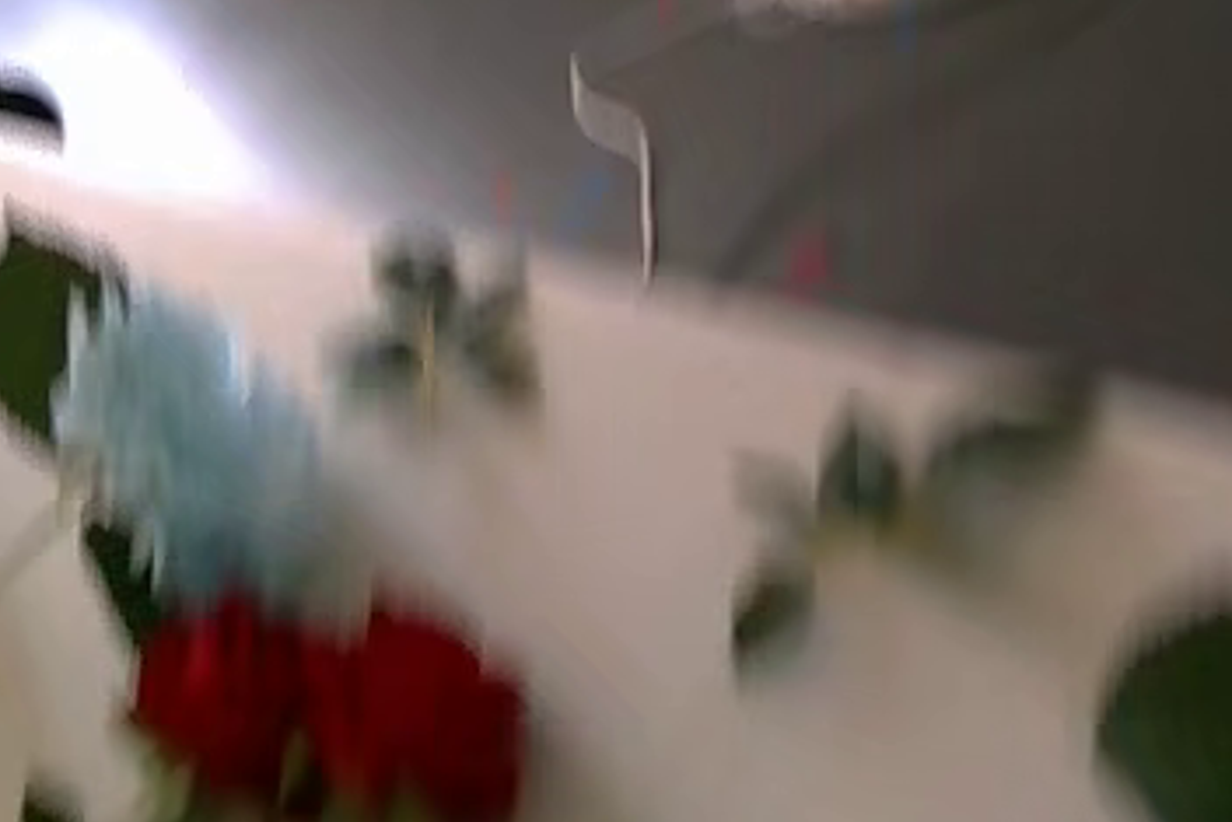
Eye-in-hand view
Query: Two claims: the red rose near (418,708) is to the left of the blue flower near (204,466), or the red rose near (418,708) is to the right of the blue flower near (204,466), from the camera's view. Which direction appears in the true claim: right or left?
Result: Right
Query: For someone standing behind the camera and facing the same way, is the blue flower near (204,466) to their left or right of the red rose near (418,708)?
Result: Left
